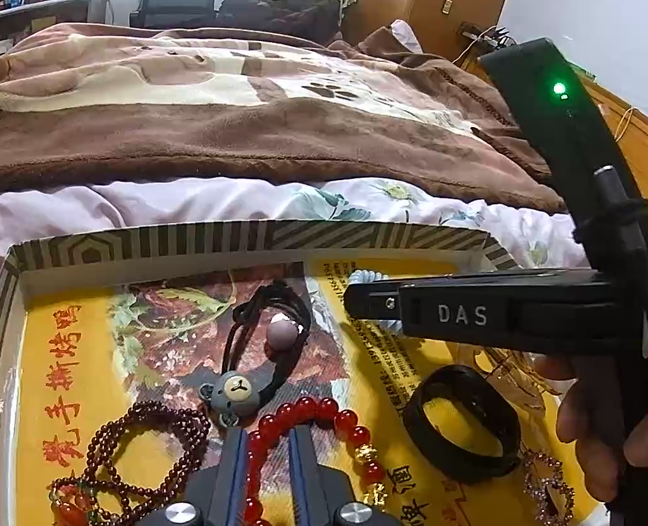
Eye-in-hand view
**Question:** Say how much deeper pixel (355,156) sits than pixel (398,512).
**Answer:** My estimate is 41.0 cm.

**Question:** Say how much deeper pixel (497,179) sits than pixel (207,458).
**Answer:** My estimate is 57.9 cm.

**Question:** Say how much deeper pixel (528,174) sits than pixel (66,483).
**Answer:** My estimate is 76.4 cm.

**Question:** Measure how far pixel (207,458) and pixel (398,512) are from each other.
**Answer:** The distance is about 8.4 cm.

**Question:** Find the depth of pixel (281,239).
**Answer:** It's roughly 23.0 cm from the lens.

